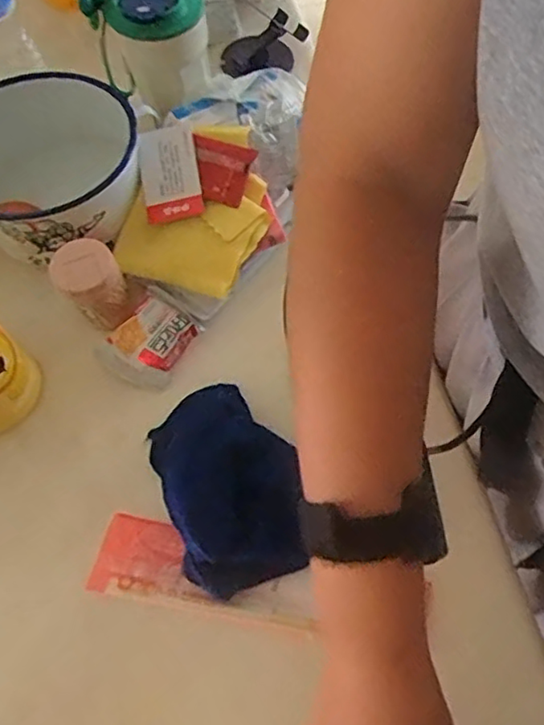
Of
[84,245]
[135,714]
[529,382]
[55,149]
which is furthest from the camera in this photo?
[55,149]

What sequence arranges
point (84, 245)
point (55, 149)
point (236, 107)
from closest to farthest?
1. point (84, 245)
2. point (236, 107)
3. point (55, 149)

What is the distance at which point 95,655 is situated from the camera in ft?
1.681

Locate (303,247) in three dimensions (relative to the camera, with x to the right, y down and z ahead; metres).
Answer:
(0.016, -0.056, 0.285)

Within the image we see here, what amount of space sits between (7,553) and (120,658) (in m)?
0.128

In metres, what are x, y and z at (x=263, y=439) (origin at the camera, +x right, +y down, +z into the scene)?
(-0.002, 0.058, 0.507)

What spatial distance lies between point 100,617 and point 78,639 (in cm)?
2.0

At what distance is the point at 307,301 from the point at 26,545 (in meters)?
0.382

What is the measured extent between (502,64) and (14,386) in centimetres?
46.8

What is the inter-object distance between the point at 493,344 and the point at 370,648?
192 mm

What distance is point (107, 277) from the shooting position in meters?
0.542

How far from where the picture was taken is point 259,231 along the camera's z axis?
0.570 m

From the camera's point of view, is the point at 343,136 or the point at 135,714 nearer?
the point at 343,136

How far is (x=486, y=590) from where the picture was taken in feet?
1.608

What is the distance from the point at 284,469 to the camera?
502 millimetres

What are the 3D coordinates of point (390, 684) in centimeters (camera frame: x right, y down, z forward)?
(5.8, 14.7, 29.8)

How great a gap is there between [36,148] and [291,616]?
21.16 inches

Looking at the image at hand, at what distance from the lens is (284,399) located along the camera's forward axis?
0.583 m

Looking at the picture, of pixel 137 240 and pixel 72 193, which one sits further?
pixel 72 193

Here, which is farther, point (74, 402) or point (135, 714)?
point (74, 402)

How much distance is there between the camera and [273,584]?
498mm

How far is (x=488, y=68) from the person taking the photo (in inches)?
7.38

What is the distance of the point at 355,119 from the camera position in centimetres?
25.6
